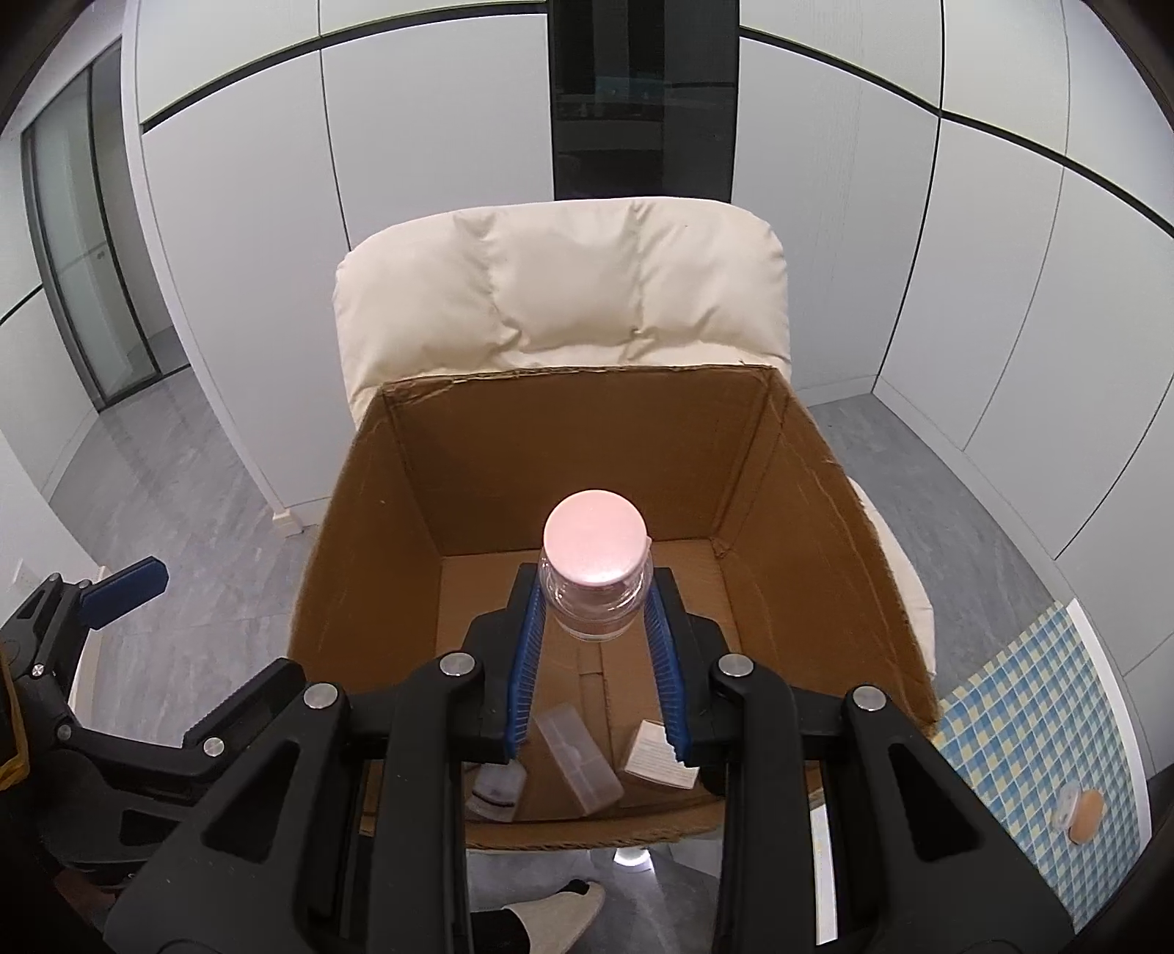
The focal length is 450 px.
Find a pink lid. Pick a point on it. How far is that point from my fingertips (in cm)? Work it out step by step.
Where the fingertips would meet: pixel (593, 587), depth ≈ 12.9 cm
Pink lid: pixel (593, 538), depth ≈ 9.3 cm
Forward = object depth − fingertip depth = 9.3 − 12.9 = -3.6 cm
Right of the fingertips ≈ 0.0 cm
Down from the fingertips ≈ -2.1 cm
Distance = √(forward² + right² + down²) = √((-3.6)² + 0.0² + (-2.1)²) = 4.2 cm
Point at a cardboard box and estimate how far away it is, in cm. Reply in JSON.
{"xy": [458, 468], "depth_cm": 35.8}
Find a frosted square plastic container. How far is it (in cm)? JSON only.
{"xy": [577, 753], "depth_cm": 24.9}
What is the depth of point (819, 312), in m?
1.092
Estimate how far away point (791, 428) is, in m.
0.305
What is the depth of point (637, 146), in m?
0.682
